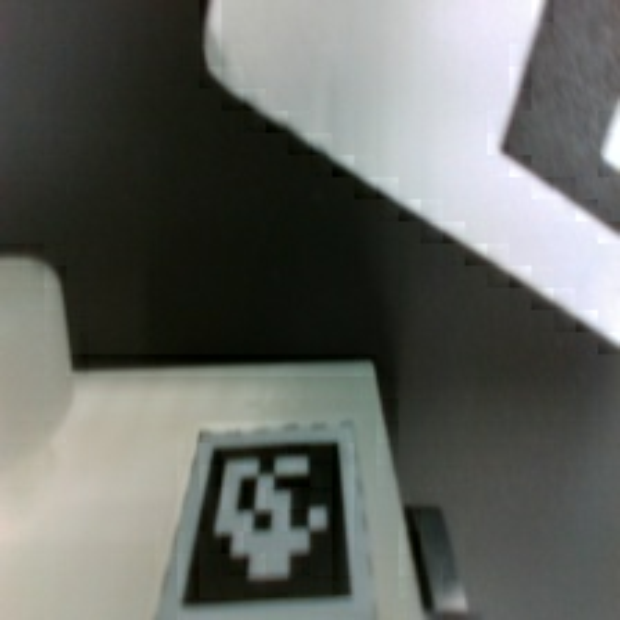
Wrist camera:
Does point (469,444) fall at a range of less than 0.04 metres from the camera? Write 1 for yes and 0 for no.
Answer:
0
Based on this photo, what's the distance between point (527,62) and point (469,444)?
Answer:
0.044 metres
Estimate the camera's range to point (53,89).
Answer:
0.078 metres
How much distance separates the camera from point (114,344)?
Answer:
0.087 metres
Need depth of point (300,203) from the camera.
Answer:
0.083 metres
